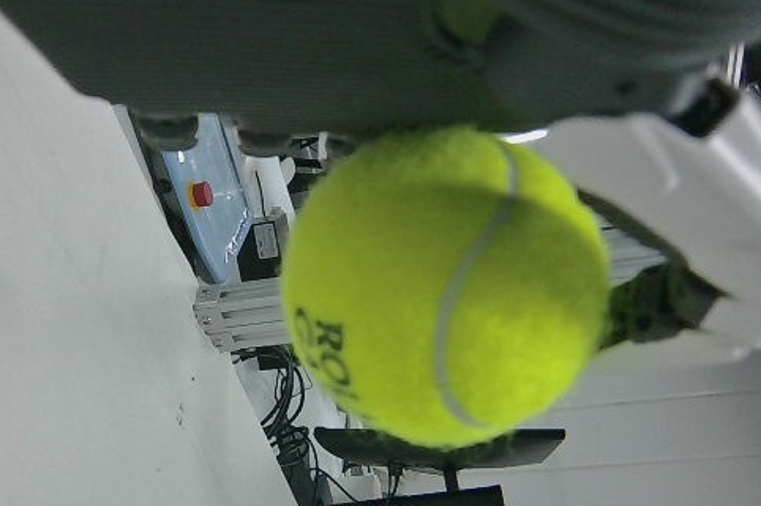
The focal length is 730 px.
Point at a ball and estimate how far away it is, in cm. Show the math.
Pixel: (446, 286)
Endpoints: (343, 163), (547, 408)
Apparent span = √((547 − 343)² + (408 − 163)²) = 319 px
True span ≈ 6.6 cm
Depth = focal length × true span ÷ apparent span = 730 × 6.6 ÷ 319 = 15.1 cm
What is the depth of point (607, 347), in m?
0.177
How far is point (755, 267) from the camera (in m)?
0.148
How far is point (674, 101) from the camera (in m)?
0.082
